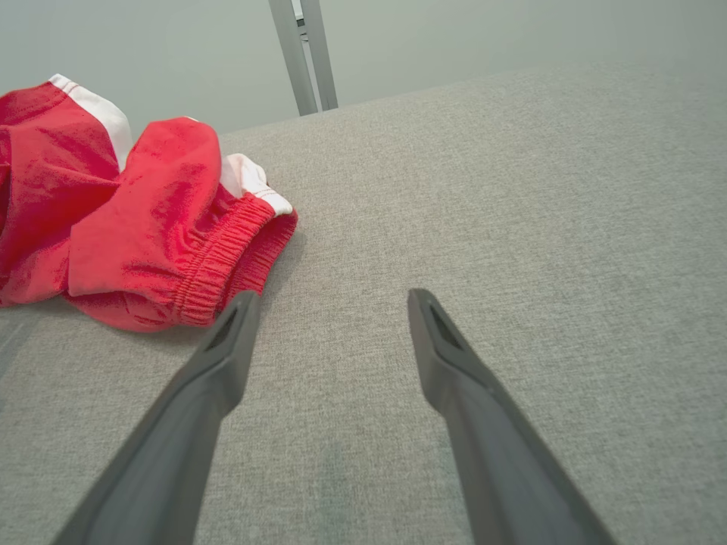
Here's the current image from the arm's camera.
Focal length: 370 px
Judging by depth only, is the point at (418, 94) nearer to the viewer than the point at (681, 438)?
No.
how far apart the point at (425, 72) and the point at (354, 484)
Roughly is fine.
My estimate is 72 cm.
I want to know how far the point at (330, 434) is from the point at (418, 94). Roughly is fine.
Approximately 36 cm.
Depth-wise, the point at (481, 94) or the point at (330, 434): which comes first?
Closer: the point at (330, 434)
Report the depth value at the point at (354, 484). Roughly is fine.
I'd estimate 15 cm.
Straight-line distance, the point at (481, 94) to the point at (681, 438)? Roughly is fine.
Best guess: 32 cm.
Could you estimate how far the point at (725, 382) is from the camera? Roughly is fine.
Estimated at 16 cm.
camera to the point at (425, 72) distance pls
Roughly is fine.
69 cm from the camera.
